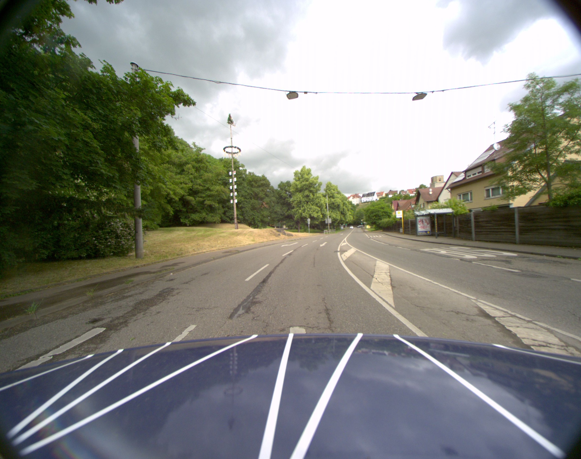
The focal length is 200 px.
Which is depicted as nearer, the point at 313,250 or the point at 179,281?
the point at 179,281

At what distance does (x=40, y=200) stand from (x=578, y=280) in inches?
629

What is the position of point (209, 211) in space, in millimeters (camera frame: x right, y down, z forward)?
(-16443, -3965, 40977)

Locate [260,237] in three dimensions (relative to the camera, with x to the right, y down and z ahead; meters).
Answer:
(-3.89, 0.66, 25.66)

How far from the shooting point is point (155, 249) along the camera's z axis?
1367 cm

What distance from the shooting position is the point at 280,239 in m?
28.2

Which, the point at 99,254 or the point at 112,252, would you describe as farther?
the point at 112,252

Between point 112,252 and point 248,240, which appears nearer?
point 112,252

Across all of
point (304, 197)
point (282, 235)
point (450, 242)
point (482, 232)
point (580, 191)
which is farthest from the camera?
point (304, 197)

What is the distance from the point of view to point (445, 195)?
41.7 m

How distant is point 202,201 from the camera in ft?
120

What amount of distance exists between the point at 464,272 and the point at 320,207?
38.7 metres

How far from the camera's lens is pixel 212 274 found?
26.5ft

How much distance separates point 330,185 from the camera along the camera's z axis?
6097 centimetres

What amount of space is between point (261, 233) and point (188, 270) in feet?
61.1

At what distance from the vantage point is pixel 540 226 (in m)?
10.2

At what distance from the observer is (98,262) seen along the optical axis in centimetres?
967

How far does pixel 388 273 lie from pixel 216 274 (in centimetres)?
639

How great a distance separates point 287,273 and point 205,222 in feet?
128

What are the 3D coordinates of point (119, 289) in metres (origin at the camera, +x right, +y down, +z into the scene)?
(-4.99, 1.68, 5.90)

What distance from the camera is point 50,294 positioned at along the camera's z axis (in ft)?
18.6

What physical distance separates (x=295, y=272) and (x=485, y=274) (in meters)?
6.36

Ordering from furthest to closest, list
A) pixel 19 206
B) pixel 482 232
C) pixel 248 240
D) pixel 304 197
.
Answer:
pixel 304 197 → pixel 248 240 → pixel 482 232 → pixel 19 206
